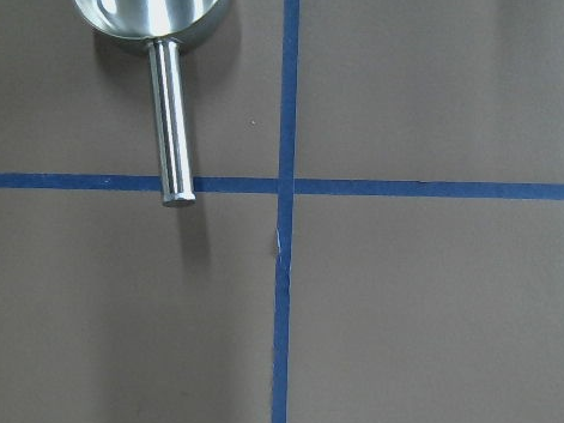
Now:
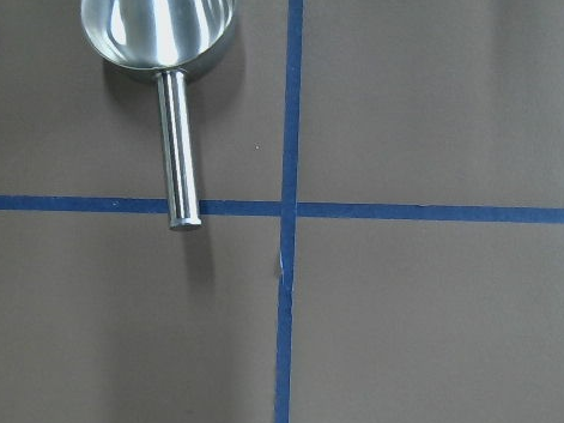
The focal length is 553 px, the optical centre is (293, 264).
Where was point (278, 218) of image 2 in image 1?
[275, 195]
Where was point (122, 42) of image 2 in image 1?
[112, 11]
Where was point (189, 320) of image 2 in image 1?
[184, 300]
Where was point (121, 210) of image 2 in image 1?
[113, 187]
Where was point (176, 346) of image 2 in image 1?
[171, 327]
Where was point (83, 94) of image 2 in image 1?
[73, 67]
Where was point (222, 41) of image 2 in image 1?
[215, 10]
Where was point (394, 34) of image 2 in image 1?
[395, 3]
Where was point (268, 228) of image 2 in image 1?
[265, 205]
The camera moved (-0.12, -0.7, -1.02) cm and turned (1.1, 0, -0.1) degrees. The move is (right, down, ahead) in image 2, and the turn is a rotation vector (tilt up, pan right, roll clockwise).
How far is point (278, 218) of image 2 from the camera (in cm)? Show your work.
Match in image 1: (275, 195)
Lens distortion: small
Corrected for the turn = (275, 195) rotated by (-1.1, 0, 0.1) degrees = (275, 206)
Shift in y = 206 - 218 = -12 px
Pixels from centre = 206 - 264 = -58 px
Depth = (focal length · move down - pixels from centre · move ahead) / shift = (553 · (-0.7) - (-58) · (-1.02)) / (-12) = (-387.1 - 59.16) / (-12) = -446.26 / (-12) = 37.2 cm
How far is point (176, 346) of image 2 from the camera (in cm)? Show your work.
Match in image 1: (171, 327)
Lens distortion: small
Corrected for the turn = (171, 327) rotated by (-1.1, 0, 0.1) degrees = (171, 338)
Shift in y = 338 - 346 = -8 px, too small to triangulate
Estimated depth ≈ 37.6 cm
